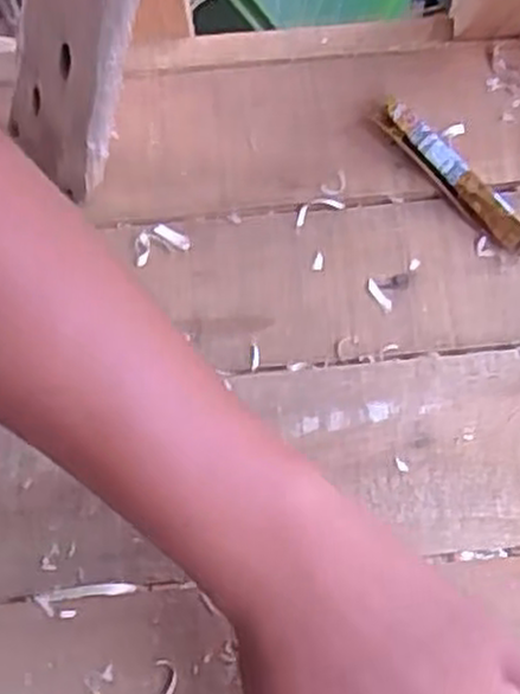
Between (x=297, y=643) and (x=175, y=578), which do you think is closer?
(x=297, y=643)

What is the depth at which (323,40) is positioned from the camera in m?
0.467

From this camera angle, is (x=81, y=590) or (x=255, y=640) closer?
(x=255, y=640)

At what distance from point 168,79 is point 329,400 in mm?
197

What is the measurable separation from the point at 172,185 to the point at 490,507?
0.219 metres

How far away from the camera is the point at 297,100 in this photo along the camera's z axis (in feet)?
1.500

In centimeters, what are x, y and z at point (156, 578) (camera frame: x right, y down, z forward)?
(-4.4, 10.0, 38.2)

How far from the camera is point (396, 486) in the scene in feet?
1.250

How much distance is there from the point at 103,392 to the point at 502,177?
0.834ft

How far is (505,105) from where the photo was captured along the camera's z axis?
1.455ft

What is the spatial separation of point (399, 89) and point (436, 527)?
8.84 inches

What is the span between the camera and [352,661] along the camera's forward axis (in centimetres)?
27.3

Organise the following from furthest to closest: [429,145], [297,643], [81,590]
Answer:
[429,145] → [81,590] → [297,643]

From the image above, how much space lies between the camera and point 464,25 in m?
0.440

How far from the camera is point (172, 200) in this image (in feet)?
1.454

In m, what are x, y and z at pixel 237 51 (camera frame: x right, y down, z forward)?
(-0.011, -0.156, 0.472)

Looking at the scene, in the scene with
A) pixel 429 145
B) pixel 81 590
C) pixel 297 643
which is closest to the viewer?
pixel 297 643

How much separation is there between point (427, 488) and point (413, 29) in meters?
0.251

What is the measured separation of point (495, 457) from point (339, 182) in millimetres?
155

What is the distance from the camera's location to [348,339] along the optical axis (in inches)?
16.19

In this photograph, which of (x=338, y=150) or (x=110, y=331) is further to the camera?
(x=338, y=150)

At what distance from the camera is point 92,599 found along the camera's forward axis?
37.9cm

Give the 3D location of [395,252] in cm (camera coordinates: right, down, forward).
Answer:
(6.6, -4.6, 42.4)
